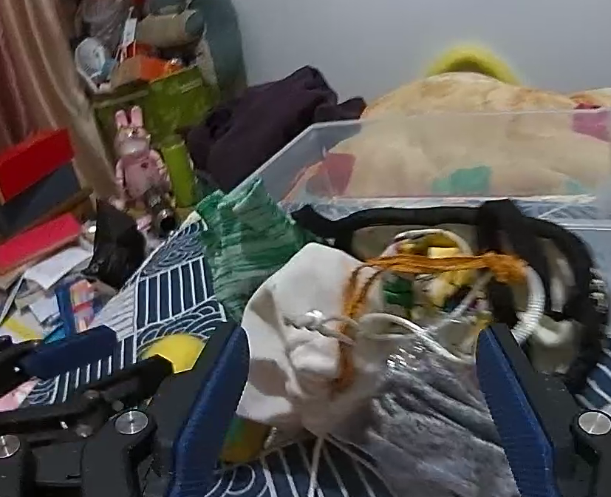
the depth at the spot at pixel (15, 347) in centimetres?
20.8

So how far away from us is the spot at pixel (97, 174) in this picture in centimetres?
175.5

Of the spot at pixel (77, 472) and the spot at pixel (174, 66), which lies nearer to the camera?
spot at pixel (77, 472)

